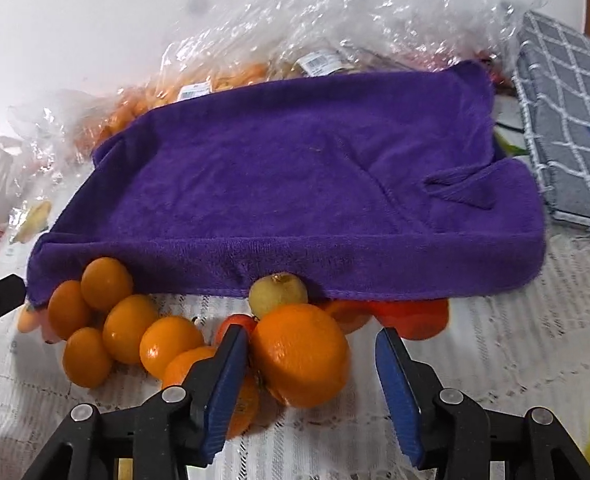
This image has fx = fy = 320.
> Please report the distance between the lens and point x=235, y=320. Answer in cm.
14.3 cm
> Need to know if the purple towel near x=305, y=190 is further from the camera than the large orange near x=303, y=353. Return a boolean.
true
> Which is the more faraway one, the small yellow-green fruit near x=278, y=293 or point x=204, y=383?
the small yellow-green fruit near x=278, y=293
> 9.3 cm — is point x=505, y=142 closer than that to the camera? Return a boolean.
false
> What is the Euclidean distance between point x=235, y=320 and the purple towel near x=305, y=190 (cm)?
10.5 cm
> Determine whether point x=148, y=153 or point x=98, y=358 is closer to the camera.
point x=98, y=358
